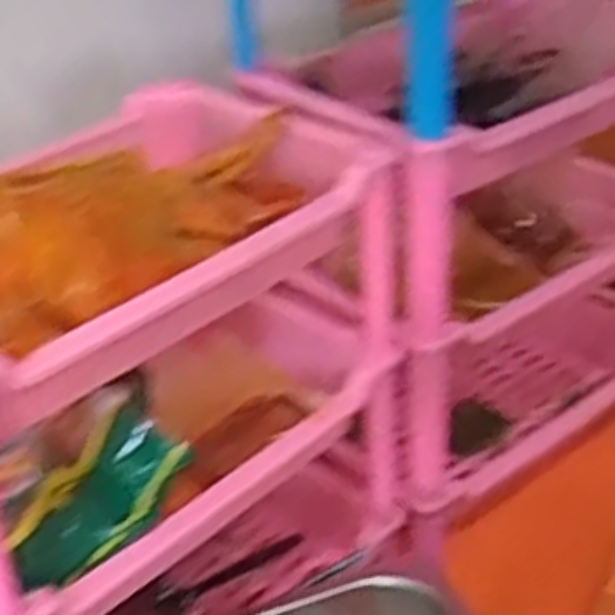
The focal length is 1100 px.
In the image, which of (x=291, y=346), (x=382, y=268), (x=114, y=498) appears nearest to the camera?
(x=114, y=498)

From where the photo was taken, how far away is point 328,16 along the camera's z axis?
944 mm

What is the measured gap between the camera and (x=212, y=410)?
752mm

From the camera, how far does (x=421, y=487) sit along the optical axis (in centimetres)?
75.5

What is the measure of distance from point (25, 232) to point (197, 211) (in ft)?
0.33

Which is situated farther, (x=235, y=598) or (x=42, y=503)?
(x=235, y=598)

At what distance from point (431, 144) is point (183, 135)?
0.16 meters

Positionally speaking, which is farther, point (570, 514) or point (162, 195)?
point (570, 514)

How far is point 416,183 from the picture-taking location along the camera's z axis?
631 millimetres

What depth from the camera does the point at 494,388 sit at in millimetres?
1002

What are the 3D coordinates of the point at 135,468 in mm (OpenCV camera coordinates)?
(-88, 82, 565)

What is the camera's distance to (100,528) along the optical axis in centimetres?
56.0

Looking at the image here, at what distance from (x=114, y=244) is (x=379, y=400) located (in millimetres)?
230

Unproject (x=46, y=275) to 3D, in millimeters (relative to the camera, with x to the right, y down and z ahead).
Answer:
(-119, -14, 507)

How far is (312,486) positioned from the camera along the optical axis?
797 millimetres

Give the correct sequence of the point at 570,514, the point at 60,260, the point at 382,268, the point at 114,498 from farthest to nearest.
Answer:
the point at 570,514 → the point at 382,268 → the point at 114,498 → the point at 60,260

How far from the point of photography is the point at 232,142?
672 millimetres

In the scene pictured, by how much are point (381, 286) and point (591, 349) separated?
386 mm

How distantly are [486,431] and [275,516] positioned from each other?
208 mm

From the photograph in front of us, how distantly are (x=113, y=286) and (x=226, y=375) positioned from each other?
23.4cm

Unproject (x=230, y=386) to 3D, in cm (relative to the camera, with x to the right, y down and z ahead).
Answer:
(-5.2, 5.3, 74.6)

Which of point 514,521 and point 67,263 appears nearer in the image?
point 67,263

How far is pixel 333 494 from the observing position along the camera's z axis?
0.79m
